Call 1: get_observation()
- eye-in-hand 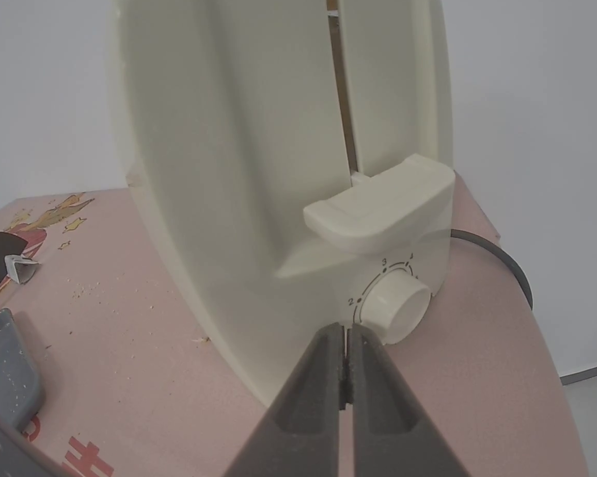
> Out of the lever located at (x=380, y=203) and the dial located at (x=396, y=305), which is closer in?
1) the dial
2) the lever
2)
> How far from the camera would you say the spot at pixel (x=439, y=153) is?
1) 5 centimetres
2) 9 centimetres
2)
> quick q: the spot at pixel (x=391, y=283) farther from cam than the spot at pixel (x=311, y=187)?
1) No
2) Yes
2)
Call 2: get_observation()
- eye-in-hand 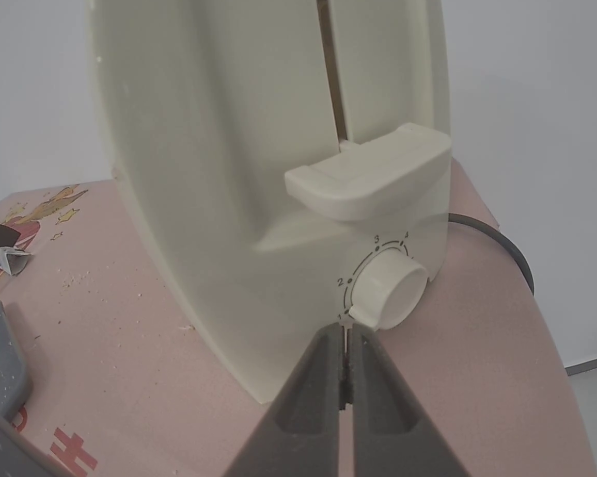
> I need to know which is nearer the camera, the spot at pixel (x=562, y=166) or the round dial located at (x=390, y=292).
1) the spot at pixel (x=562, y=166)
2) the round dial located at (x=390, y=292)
2)
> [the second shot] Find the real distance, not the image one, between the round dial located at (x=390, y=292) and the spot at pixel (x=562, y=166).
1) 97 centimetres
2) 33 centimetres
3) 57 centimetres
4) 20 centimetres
2)
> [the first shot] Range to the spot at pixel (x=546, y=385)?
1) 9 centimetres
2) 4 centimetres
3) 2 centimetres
1)
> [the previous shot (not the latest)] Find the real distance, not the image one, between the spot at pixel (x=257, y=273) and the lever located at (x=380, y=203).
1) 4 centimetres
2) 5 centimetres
1)
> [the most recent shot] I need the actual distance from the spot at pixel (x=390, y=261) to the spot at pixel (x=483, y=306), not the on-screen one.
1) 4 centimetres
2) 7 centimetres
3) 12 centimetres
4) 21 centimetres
2)
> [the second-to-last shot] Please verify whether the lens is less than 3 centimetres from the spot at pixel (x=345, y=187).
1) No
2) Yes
1)
